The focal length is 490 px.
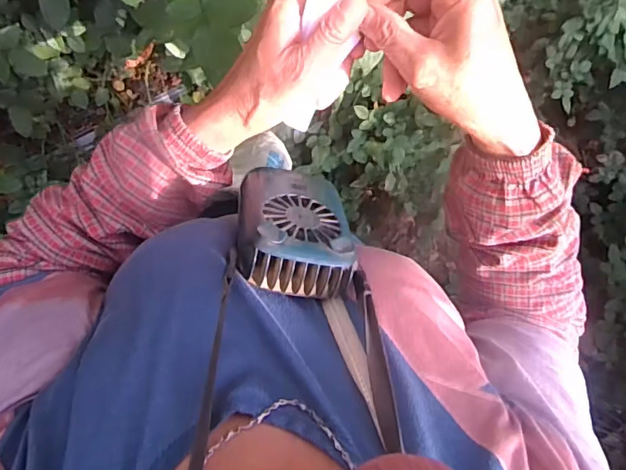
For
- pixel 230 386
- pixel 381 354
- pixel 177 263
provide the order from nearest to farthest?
pixel 230 386
pixel 381 354
pixel 177 263

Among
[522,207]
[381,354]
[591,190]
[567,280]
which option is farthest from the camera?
[591,190]

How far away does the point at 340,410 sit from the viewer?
0.267 m

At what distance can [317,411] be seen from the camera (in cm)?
26.5

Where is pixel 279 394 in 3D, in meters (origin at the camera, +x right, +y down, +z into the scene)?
(-0.019, 0.089, 0.271)

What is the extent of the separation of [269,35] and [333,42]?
0.044 metres

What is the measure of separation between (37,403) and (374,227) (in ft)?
4.580

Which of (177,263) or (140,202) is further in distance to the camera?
(140,202)

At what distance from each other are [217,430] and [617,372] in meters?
1.188

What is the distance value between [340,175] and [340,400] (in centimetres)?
103.2

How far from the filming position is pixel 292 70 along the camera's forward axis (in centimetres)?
33.0

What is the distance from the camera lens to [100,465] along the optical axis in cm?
22.0

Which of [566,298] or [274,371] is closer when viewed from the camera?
[274,371]

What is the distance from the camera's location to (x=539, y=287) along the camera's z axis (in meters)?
0.427

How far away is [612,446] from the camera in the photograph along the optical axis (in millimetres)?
1123

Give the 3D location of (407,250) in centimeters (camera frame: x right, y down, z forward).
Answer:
(30.2, 5.0, 156.5)

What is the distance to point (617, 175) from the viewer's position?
4.537 ft

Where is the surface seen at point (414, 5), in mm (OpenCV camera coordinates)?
(70, -161, 343)

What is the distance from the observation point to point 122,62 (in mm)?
1007

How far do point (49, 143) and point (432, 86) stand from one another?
92.3 centimetres

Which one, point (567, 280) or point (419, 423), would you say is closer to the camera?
point (419, 423)

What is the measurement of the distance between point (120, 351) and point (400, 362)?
16.4cm

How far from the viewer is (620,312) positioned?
1.193 meters
